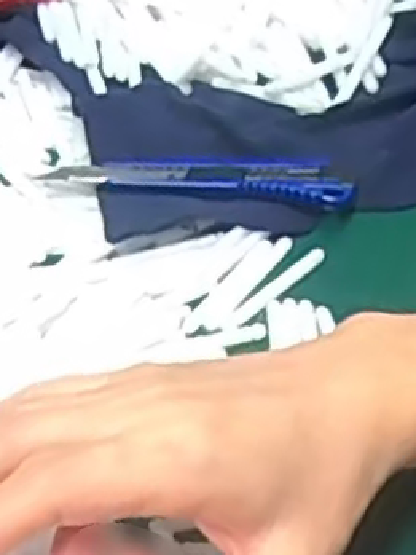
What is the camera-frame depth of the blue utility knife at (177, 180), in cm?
47.1
